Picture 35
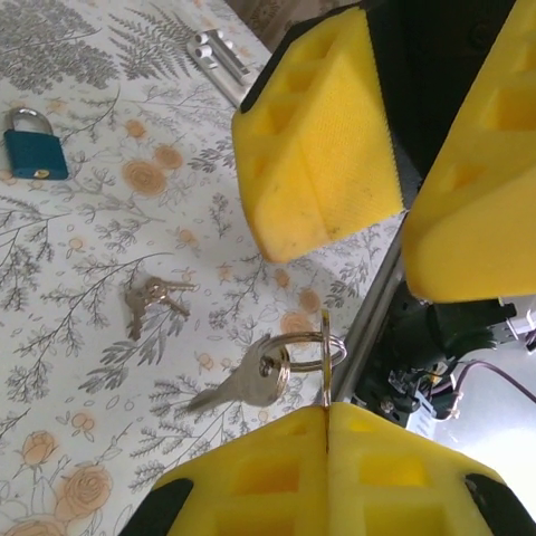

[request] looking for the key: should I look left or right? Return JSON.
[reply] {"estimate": "left"}
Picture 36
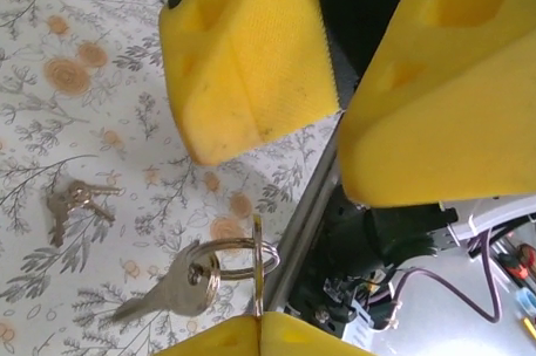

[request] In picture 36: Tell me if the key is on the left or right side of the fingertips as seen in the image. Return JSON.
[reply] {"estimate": "left"}
